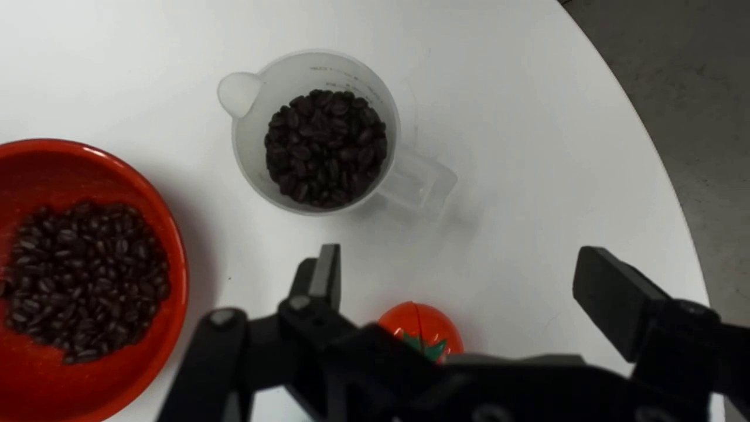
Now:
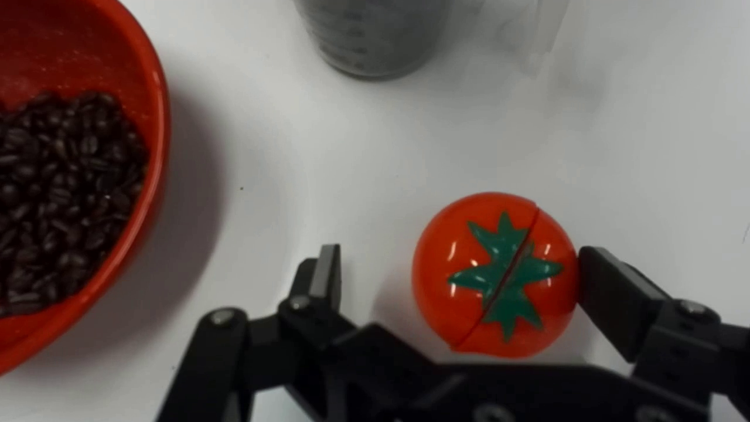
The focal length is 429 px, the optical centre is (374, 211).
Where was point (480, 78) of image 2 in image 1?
[398, 213]
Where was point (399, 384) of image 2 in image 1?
on the gripper
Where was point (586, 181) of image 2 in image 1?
[456, 292]
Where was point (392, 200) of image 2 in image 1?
hidden
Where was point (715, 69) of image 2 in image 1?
[550, 222]
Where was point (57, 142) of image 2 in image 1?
[98, 242]
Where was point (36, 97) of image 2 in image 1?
[77, 204]
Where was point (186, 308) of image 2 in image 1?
hidden
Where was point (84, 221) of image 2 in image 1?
[122, 298]
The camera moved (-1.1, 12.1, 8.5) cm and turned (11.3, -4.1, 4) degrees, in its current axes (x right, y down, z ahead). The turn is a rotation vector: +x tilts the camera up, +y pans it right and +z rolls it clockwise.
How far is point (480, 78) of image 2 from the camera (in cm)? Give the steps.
Same point in image 1: (398, 213)
Lens distortion: small
Corrected for the turn = (398, 213) rotated by (-11.3, 4.1, -4) degrees = (433, 296)
Disparity in y = 296 − 78 = 218 px
Pixels from centre = 296 − 211 = 85 px
Depth = (focal length × move down − pixels from centre × move ahead) ÷ disparity = (429 × 12.1 − 85 × 8.5) ÷ 218 = (5190.9 − 722.5) ÷ 218 = 4468.4 ÷ 218 = 20.5 cm
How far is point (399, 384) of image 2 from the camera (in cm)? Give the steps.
Same point in image 1: it moves with the camera, so can't triangulate
Depth ≈ 8.2 cm
